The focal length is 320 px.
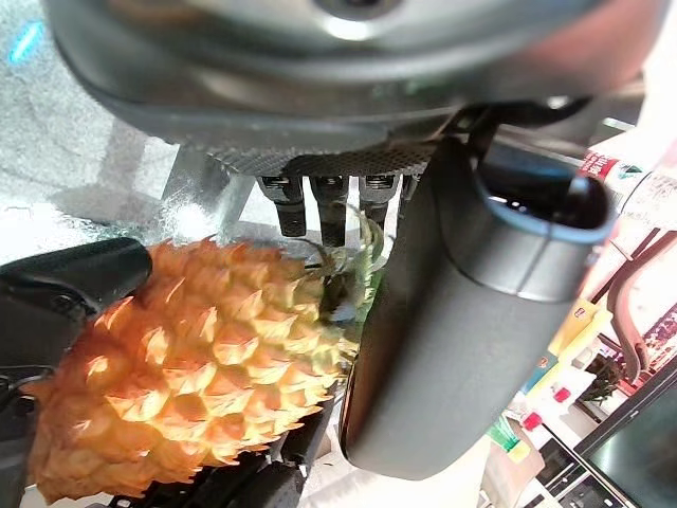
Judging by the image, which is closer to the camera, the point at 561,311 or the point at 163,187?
the point at 561,311

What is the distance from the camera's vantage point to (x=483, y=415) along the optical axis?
6.3 cm

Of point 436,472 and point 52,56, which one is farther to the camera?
point 52,56

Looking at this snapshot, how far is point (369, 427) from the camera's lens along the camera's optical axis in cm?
7.4

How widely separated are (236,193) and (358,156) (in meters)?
0.20

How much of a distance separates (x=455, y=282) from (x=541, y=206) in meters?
0.02

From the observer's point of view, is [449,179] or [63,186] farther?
[63,186]

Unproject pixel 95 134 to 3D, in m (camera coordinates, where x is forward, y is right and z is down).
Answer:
(0.186, -0.151, -0.078)

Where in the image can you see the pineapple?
[190,360]

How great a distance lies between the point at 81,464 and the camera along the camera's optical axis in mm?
95

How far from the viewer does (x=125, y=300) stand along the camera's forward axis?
0.347 ft

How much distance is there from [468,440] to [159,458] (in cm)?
9.5

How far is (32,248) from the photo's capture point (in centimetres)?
20.1

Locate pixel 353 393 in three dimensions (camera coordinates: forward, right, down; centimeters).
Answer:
(8.3, 0.0, 3.2)

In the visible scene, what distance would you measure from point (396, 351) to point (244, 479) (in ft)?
0.37

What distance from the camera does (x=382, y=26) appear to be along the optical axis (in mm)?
39

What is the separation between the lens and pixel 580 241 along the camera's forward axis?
1.73 inches

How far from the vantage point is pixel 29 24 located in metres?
0.14
